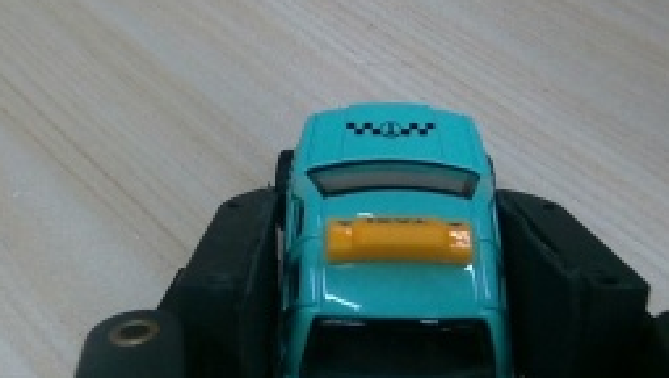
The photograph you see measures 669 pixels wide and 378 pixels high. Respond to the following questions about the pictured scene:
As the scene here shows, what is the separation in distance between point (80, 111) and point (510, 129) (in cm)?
10.0

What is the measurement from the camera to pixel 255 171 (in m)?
0.126

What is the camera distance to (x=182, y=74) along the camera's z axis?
0.455ft

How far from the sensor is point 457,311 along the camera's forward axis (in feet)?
0.251

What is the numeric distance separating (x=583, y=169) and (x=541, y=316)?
0.190ft

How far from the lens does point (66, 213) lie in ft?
0.404

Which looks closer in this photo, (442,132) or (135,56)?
(442,132)

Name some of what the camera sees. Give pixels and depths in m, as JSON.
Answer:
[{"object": "teal toy taxi", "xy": [392, 316], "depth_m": 0.076}]

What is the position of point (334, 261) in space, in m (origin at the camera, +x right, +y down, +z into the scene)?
(0.000, 0.010, 0.079)

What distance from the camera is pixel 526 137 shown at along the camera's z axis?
12.7 centimetres

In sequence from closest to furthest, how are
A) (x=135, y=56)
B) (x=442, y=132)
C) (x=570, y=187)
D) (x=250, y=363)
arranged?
(x=250, y=363)
(x=442, y=132)
(x=570, y=187)
(x=135, y=56)

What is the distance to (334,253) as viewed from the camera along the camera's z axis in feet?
0.258

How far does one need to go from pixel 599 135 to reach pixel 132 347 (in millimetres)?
108

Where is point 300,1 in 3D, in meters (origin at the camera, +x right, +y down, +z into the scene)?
(-0.009, -0.049, 0.148)

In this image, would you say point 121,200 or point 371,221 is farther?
point 121,200

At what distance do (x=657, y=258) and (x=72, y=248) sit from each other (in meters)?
0.120

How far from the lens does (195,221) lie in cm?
12.1

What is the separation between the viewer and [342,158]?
0.294 feet
